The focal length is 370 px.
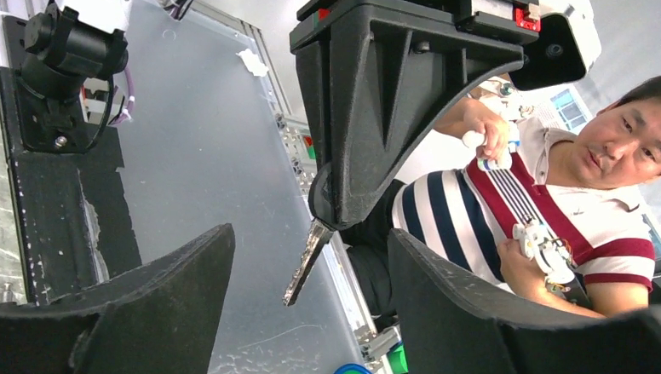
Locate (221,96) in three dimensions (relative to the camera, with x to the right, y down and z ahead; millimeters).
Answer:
(-225, -185, 751)

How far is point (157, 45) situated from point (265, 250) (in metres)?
0.43

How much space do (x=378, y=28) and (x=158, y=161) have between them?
0.51 m

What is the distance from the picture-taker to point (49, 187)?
427mm

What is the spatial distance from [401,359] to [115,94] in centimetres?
76.1

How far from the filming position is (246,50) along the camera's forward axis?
886 millimetres

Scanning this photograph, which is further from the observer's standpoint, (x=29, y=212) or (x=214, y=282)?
(x=29, y=212)

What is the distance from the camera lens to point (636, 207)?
807mm

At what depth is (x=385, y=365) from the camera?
30.33 inches

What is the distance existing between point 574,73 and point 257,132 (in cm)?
65.9

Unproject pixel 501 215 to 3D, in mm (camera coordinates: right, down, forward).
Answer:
(413, 68, 892)

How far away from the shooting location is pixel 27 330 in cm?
4.6

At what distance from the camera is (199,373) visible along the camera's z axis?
0.11 m

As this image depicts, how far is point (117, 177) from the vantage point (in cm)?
49.8

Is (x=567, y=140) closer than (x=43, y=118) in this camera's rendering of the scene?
No

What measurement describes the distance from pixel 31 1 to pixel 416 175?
1013mm

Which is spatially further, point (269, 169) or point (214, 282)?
point (269, 169)

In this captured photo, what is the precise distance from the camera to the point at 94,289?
0.08m

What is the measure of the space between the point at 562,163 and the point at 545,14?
2.532 ft

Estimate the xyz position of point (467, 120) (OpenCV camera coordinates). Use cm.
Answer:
(29.3, -14.2, 79.2)

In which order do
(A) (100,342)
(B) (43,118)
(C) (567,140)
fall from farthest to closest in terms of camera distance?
(C) (567,140), (B) (43,118), (A) (100,342)

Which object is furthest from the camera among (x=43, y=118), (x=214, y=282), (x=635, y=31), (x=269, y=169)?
(x=635, y=31)

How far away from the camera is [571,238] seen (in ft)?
2.67
